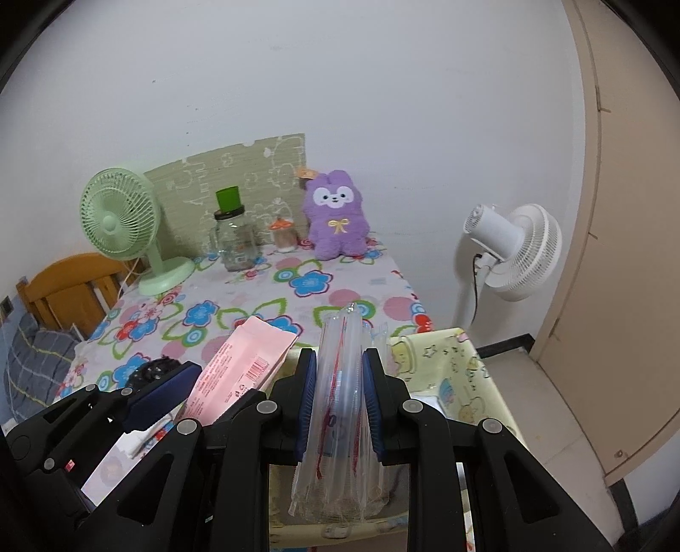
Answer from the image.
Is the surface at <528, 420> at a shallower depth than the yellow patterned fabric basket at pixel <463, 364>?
nope

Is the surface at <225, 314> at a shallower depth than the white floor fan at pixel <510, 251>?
yep

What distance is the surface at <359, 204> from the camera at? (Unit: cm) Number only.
58.3

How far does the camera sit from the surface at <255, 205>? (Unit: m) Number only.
0.634

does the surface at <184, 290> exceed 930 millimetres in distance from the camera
nope

